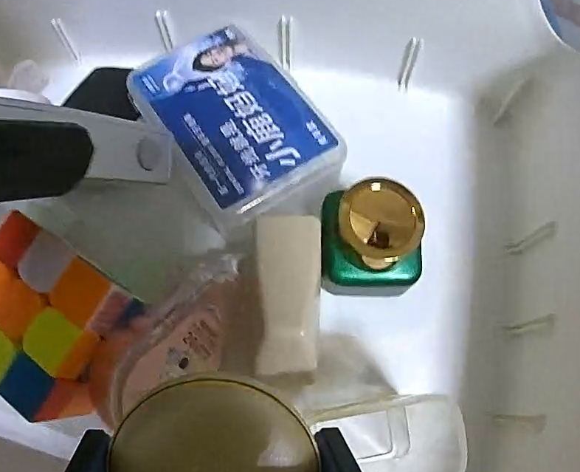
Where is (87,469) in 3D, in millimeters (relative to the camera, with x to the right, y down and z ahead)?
(-42, 49, 80)

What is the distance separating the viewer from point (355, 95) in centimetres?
21.7

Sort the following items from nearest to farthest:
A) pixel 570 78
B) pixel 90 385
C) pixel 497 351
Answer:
pixel 90 385 → pixel 570 78 → pixel 497 351

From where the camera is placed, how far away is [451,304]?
7.29 inches

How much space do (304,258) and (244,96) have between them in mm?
71

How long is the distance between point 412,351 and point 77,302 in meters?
0.129

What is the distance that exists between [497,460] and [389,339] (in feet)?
0.228

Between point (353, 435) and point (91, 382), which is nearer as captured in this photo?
point (91, 382)

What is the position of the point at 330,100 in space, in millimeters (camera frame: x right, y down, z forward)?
(21, -66, 216)

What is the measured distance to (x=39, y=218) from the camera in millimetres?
168

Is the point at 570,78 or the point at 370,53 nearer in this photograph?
the point at 570,78

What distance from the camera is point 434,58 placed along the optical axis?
19.7cm

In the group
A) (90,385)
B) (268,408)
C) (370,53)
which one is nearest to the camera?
(268,408)

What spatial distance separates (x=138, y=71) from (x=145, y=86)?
0.035 feet

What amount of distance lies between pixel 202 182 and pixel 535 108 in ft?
0.498

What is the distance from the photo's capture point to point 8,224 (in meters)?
0.138

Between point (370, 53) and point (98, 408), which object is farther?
point (370, 53)

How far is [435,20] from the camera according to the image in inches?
6.90

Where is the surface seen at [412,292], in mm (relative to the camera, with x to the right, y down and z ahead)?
(52, 22, 187)

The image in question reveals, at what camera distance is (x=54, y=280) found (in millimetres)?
131

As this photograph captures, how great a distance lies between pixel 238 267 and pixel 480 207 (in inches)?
4.56

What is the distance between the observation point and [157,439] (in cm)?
9.0

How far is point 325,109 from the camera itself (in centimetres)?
21.4
